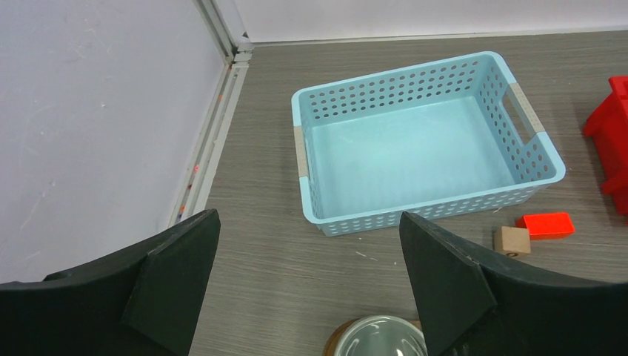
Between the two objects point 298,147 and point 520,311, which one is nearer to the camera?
point 520,311

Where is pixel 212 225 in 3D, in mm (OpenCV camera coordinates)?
(-45, 20, 142)

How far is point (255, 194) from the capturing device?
0.495 metres

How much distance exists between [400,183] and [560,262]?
21.2 centimetres

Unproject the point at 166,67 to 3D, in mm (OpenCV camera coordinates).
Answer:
(-243, -183, 522)

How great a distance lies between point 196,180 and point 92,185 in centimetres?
16.3

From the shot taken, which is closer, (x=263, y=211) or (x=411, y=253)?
(x=411, y=253)

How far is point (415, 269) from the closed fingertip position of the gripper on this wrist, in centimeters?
5.2

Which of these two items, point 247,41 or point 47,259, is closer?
point 47,259

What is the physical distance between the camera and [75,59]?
0.372 metres

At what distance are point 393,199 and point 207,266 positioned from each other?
0.352m

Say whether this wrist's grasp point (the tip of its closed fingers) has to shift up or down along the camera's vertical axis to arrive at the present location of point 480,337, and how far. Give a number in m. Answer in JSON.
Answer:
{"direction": "down", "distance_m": 0.021}

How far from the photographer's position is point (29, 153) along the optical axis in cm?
32.8

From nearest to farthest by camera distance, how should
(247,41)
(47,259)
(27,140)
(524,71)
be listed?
(27,140)
(47,259)
(524,71)
(247,41)

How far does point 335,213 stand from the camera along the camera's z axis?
17.90 inches

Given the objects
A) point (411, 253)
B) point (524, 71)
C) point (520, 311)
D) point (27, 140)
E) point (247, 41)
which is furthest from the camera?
point (247, 41)

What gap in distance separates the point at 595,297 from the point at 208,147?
582 mm

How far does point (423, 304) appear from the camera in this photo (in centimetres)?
11.8

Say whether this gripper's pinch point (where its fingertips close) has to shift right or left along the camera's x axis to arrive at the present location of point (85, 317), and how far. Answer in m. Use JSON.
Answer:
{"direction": "left", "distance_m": 0.042}

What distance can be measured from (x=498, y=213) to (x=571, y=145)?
153 mm

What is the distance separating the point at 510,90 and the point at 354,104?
21.1cm

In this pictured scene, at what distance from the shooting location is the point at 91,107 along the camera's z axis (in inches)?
15.55

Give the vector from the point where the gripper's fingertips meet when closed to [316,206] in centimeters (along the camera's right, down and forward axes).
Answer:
(0.7, 1.7, 26.5)

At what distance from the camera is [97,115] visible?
40.3cm

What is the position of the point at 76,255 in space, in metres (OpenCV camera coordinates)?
(-0.289, 0.093, 0.386)

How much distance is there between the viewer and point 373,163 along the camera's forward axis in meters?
0.481

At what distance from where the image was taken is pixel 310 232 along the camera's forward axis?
45.0 cm
